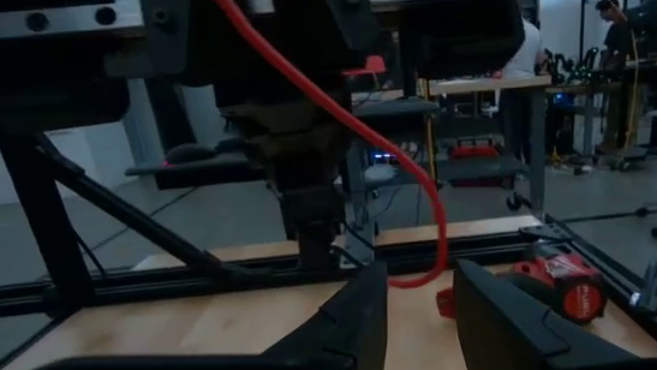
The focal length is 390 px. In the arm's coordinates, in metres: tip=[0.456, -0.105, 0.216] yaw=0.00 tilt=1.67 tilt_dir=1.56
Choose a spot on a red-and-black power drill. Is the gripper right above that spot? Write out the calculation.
Red-and-black power drill: pixel (560, 280)
Going straight down, the gripper lands: below the picture
Offset right in the picture ≈ 0.163 m
Offset up in the picture ≈ 0.275 m
Picture right, in the arm's axes = (cos(yaw), sin(yaw)) = (cos(0.00), sin(0.00)) = (1.000, 0.000)
Picture up, in the arm's axes = (-sin(yaw), cos(yaw)) = (0.000, 1.000)
Move = offset right × picture right + offset up × picture up = 0.163 × (1.000, 0.000) + 0.275 × (0.000, 1.000) = (0.163, 0.275) m
New position = tip + move = (0.456, -0.105) + (0.163, 0.275) = (0.619, 0.170) m
Distance to move = √(0.163² + 0.275²) = 0.320 m
Lined up (within 0.02 m)? 0.320 ≥ 0.02, so no
